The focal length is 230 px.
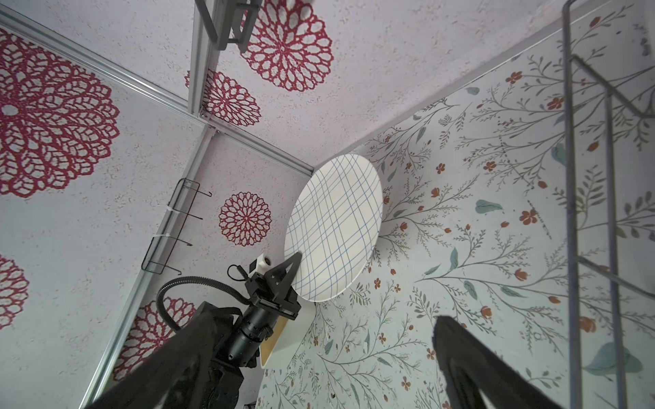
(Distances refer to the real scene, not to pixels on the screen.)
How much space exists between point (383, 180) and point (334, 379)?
1.215 ft

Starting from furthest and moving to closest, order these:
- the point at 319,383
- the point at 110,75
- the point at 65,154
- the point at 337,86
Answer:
the point at 110,75
the point at 65,154
the point at 337,86
the point at 319,383

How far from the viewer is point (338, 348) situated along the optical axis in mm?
442

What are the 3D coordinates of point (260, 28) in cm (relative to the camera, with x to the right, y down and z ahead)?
(-12.6, -31.2, 44.5)

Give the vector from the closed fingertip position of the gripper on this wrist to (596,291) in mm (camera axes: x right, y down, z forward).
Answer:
(244, 26, 111)

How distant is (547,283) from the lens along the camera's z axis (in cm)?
23.4

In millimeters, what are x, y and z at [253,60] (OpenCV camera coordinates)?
(-161, -294, 514)

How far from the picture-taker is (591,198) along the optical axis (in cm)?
23.0

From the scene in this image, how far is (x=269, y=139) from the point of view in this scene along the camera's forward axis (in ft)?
2.59

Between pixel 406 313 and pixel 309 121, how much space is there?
51.4cm

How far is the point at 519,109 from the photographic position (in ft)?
1.02

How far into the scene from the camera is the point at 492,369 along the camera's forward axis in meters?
0.07

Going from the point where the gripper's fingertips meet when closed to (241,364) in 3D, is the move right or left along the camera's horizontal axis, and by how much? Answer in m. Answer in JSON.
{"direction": "left", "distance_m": 0.138}

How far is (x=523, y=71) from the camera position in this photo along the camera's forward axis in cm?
32.3

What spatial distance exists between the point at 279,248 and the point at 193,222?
0.28 meters

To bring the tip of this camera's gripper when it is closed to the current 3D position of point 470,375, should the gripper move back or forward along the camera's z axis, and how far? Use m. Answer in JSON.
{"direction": "back", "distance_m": 0.022}

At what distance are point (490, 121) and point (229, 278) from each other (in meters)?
0.74

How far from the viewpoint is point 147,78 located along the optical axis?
2.106 ft

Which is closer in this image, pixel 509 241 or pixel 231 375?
pixel 509 241

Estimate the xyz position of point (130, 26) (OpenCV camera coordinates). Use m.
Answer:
(-0.426, -0.355, 0.501)

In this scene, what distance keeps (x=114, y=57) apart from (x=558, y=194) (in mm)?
943

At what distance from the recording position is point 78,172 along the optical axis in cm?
57.3

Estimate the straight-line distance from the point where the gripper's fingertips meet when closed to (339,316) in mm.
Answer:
415

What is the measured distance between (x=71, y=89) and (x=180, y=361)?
33.76 inches

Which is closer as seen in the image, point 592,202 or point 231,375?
point 592,202

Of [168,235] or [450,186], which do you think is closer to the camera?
[450,186]

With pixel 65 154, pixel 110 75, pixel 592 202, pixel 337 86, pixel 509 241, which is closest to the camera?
pixel 592 202
